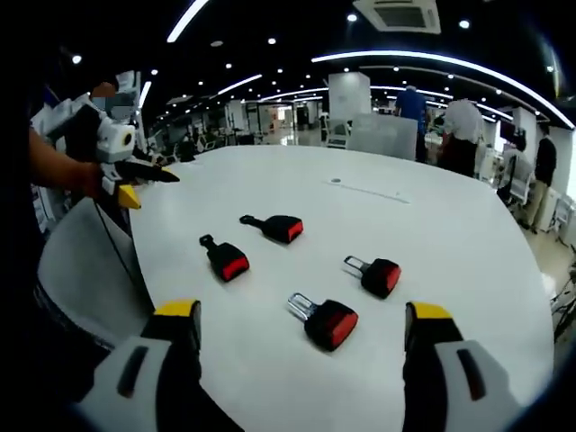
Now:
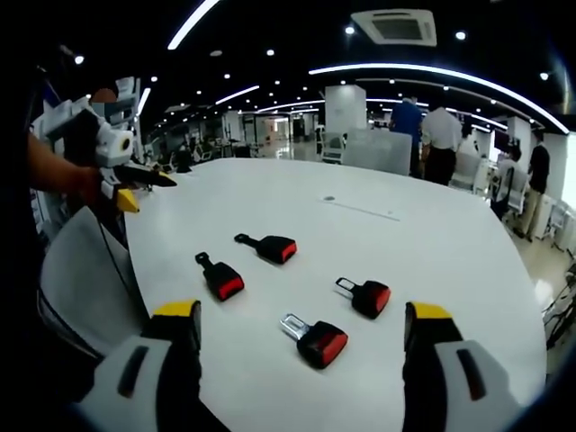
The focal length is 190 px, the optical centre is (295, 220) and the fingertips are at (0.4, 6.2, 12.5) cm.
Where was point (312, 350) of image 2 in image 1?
[321, 332]
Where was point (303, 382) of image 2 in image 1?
[311, 366]
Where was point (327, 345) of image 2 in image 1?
[336, 325]
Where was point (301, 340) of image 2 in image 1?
[308, 321]
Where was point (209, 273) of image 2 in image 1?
[213, 254]
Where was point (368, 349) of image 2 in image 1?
[379, 330]
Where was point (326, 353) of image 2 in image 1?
[335, 334]
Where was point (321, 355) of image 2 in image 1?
[330, 336]
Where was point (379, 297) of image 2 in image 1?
[389, 276]
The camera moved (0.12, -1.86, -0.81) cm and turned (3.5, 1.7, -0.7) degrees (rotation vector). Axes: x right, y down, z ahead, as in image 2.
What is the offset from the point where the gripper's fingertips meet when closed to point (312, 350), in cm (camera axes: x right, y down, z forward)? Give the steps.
Same point in image 1: (321, 332)
Lens distortion: too large to triangulate
Depth ≈ 17.3 cm
Right of the camera ≈ 1.9 cm
Down from the camera ≈ 14.4 cm
Offset = (right, down, depth) - fingertips = (1.9, 14.4, 17.3) - (0.4, 6.2, 12.5) = (1.5, 8.2, 4.8) cm
Would closing now pinch that exact spot? no
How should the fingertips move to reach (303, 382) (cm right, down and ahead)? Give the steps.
Same point in image 1: (311, 366)
Lens distortion: too large to triangulate
Depth ≈ 15.5 cm
Right of the camera ≈ 0.9 cm
Down from the camera ≈ 18.3 cm
Offset = (right, down, depth) - fingertips = (0.9, 18.3, 15.5) - (0.4, 6.2, 12.5) = (0.5, 12.1, 3.0) cm
Would closing now pinch that exact spot? no
